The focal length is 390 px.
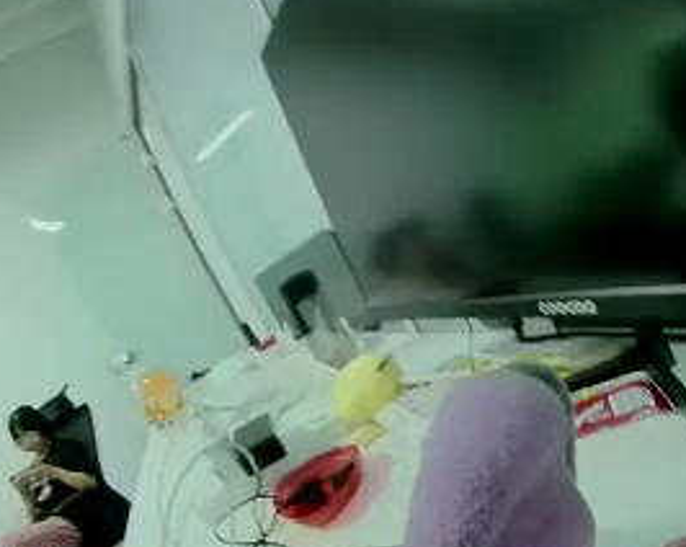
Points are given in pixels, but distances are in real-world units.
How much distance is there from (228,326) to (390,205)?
8.668 ft

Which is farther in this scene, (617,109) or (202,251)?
(202,251)

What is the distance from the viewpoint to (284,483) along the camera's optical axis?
365 millimetres

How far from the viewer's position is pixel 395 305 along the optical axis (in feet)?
1.413

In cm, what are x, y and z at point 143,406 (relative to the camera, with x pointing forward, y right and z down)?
(76.6, -42.0, 25.0)

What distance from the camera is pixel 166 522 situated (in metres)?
0.476

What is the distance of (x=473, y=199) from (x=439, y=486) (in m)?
0.216

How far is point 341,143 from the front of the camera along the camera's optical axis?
0.398 metres

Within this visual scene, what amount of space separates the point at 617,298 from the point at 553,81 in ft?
0.393

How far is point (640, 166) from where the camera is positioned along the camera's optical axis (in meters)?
0.149

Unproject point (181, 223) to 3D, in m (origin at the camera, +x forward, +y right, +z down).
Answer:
(2.766, -1.100, -0.361)

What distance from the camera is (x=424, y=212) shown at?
1.044 feet

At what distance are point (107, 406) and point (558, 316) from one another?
3.062 metres

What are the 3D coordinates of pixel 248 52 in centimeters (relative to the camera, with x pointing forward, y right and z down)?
(83.3, -21.0, -46.6)

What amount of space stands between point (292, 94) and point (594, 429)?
456 mm

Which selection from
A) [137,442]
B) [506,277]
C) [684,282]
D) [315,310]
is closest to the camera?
[684,282]

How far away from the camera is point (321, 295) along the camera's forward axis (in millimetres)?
669

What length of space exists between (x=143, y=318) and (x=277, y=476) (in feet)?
8.652

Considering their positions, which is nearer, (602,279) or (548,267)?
(602,279)

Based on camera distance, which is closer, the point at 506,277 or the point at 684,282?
the point at 684,282

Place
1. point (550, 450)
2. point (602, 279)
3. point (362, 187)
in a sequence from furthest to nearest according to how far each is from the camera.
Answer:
point (362, 187) > point (602, 279) > point (550, 450)

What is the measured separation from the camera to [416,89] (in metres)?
0.272

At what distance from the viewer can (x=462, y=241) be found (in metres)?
0.288
